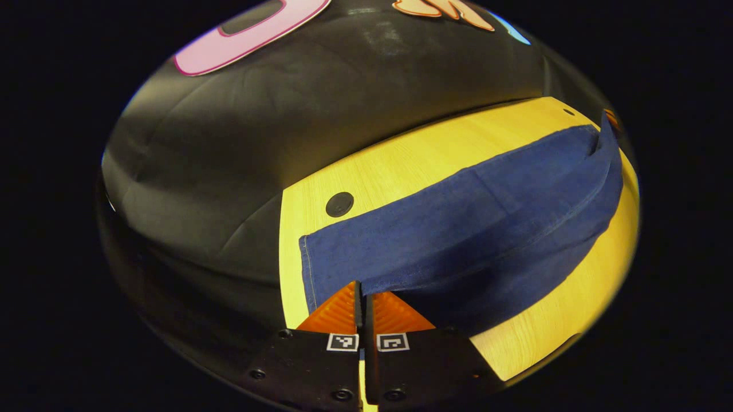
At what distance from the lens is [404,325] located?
0.072m

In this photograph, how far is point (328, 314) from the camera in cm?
8.2

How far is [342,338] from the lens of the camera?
0.057 meters

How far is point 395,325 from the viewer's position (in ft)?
0.236

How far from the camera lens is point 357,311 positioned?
0.086 m

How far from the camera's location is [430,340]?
52mm

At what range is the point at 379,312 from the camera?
0.086m

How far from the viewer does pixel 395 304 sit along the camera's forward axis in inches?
3.70

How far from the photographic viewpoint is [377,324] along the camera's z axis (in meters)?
0.074
